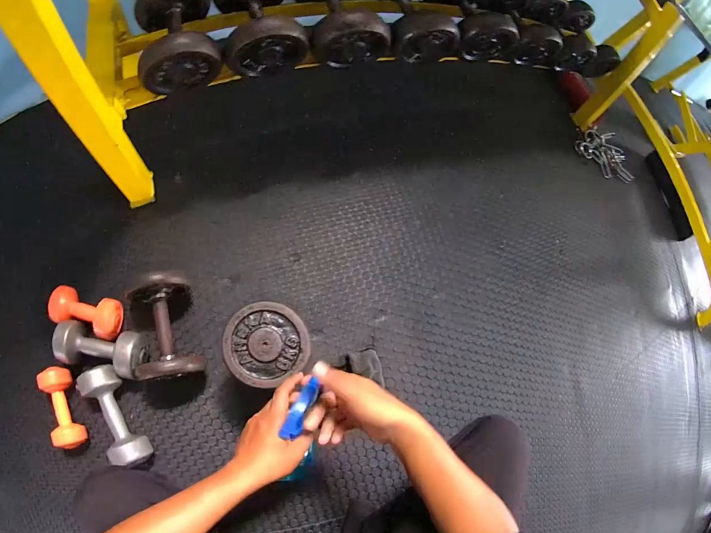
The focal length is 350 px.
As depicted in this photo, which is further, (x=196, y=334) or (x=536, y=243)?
(x=536, y=243)

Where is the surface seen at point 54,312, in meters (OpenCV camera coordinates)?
(-0.608, 0.094, 0.514)

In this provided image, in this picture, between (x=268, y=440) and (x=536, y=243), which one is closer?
(x=268, y=440)

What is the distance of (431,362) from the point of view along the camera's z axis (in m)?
0.732

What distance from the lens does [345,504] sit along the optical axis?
60.5 cm

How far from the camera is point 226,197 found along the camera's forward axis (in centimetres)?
75.2

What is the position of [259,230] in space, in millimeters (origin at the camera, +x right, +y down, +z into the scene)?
(-210, -81, 750)

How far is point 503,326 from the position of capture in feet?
2.600

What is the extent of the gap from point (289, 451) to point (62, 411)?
529mm

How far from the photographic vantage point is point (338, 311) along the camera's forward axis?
2.389 feet

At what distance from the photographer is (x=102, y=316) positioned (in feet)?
1.795

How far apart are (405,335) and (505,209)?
1.459 ft

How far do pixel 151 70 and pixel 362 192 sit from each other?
53.2 cm

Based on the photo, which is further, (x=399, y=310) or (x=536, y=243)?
(x=536, y=243)

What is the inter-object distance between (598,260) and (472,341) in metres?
0.571

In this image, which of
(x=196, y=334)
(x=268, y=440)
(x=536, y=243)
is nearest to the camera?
(x=268, y=440)

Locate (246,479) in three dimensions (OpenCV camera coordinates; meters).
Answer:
(-0.118, 0.251, 0.341)

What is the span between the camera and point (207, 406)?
0.621 meters

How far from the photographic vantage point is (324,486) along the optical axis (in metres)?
0.614

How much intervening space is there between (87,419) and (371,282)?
0.715m

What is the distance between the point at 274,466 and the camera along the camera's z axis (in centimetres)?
36.7

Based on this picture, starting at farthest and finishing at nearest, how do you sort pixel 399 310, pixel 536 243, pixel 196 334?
pixel 536 243 → pixel 399 310 → pixel 196 334

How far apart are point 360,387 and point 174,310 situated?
1.530 feet
